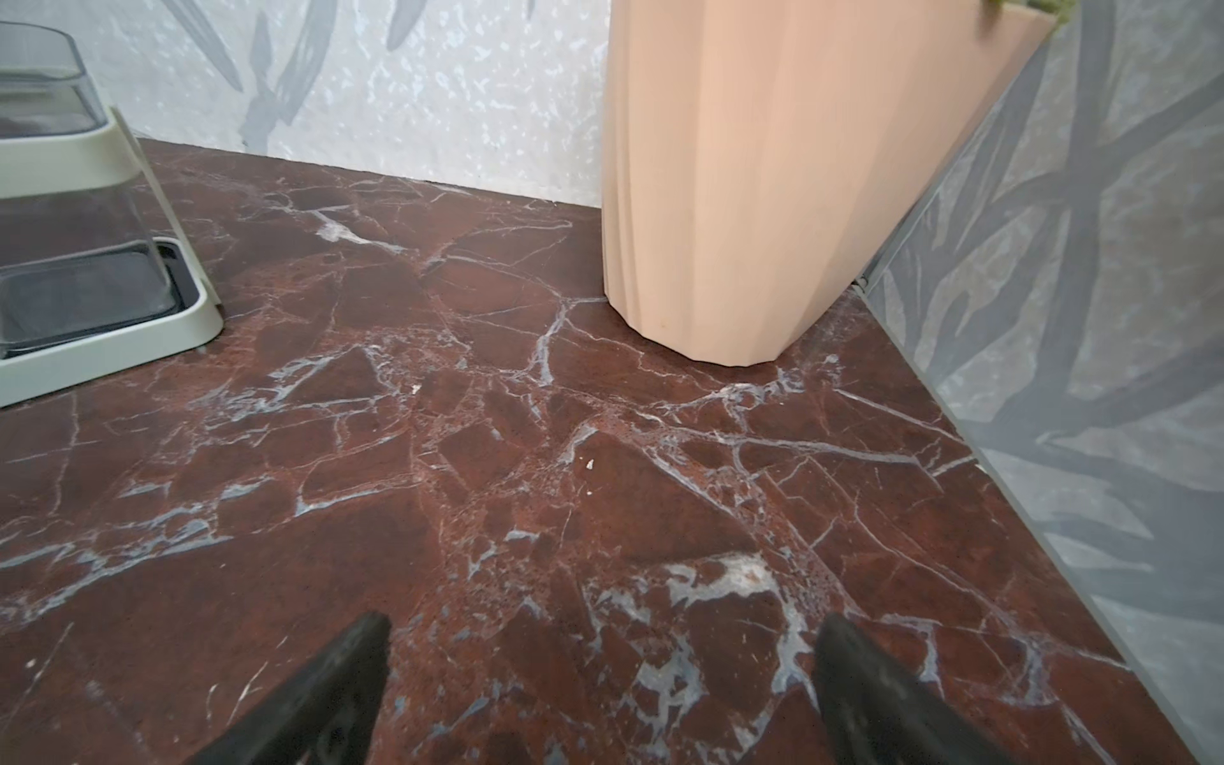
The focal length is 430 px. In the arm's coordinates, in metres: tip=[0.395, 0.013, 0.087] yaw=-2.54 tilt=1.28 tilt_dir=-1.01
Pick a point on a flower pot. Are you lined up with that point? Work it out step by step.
Flower pot: at (763, 180)
Where the gripper would land, going straight down: (565, 718)
Error right in the picture ≈ 0.065 m
Error up in the picture ≈ 0.162 m
Picture right, in the arm's axes = (cos(yaw), sin(yaw)) = (cos(-2.54), sin(-2.54)) = (-0.824, -0.566)
Picture up, in the arm's axes = (-sin(yaw), cos(yaw)) = (0.566, -0.824)
Move = error right * picture right + error up * picture up = 0.065 * (-0.824, -0.566) + 0.162 * (0.566, -0.824) = (0.038, -0.170) m
Target = tip + move = (0.395, 0.013) + (0.038, -0.170) = (0.433, -0.157) m
Length of the move = sqrt(0.038^2 + (-0.170)^2) = 0.174 m
Lined up (within 0.02 m)? 0.174 >= 0.02, so no
